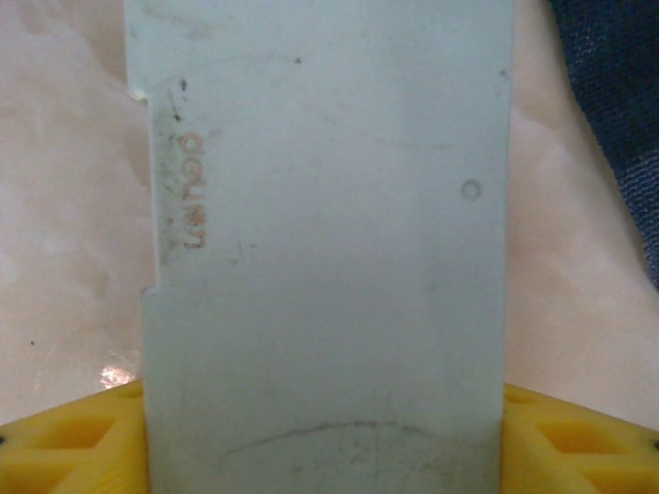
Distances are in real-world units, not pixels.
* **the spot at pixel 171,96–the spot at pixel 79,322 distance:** 6.0 cm
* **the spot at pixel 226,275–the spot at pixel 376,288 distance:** 2.6 cm
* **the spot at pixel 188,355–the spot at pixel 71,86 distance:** 6.6 cm
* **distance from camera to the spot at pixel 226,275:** 6.9 cm
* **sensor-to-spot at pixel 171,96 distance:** 6.6 cm
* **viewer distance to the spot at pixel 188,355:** 7.0 cm
